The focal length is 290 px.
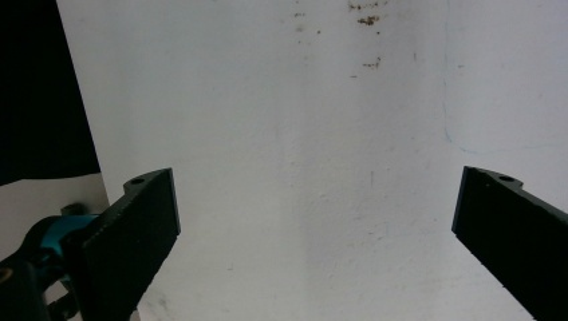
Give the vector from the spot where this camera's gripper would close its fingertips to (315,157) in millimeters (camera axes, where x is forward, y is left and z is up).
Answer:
(141, -19, 9)

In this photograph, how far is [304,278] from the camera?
283mm

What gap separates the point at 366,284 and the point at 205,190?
18.0 centimetres

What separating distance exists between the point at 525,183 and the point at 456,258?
9.3 cm

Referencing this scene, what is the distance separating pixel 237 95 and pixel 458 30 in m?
0.185

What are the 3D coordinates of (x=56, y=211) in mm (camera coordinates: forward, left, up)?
(991, 779, -179)

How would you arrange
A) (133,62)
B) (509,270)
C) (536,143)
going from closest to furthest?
(509,270)
(133,62)
(536,143)

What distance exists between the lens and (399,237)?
0.274m

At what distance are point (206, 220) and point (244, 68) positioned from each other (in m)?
0.138

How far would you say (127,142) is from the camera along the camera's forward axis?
0.817 ft

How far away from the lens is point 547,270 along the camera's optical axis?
0.066 metres

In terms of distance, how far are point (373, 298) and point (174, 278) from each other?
0.197 meters

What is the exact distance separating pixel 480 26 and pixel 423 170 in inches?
4.87

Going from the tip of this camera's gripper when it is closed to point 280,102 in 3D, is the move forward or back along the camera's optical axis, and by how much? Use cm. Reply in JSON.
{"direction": "forward", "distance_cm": 12.9}

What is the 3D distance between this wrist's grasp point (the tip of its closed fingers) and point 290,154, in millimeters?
141

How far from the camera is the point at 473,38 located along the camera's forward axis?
0.761 ft

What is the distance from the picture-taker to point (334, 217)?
268 mm

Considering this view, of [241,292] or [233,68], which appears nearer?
[233,68]

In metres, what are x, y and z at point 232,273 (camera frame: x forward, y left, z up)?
(0.281, 0.050, -0.110)

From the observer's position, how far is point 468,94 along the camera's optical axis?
0.243 meters

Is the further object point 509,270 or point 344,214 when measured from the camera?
point 344,214

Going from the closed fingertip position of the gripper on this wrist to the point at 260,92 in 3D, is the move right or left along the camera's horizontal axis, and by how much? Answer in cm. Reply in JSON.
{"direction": "left", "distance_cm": 2.8}

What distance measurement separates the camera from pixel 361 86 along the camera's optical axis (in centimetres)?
24.0

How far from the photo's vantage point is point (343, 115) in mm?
245

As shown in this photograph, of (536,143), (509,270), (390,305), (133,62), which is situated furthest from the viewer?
(390,305)

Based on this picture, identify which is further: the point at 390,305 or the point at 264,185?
the point at 390,305

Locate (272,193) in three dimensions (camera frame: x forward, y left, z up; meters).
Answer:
(0.261, 0.010, -0.030)
